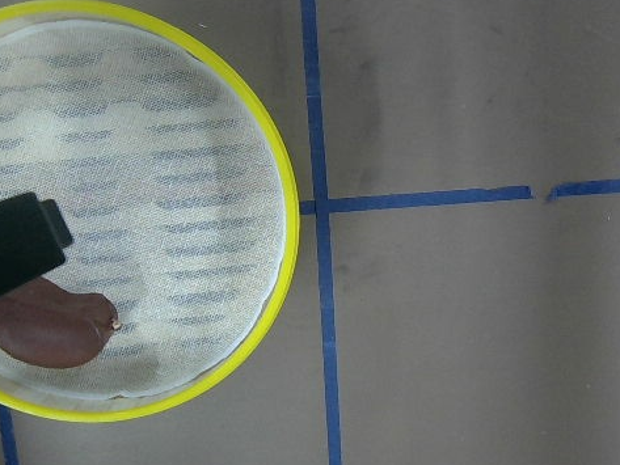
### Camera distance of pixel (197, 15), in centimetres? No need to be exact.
Looks like 42 cm.

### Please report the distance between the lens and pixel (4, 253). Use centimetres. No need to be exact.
I'd say 19 cm.

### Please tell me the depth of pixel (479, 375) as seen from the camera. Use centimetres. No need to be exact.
46 cm from the camera.

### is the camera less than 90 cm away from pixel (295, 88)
yes

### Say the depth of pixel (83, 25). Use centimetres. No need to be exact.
Somewhere near 32 cm.

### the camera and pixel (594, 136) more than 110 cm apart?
no

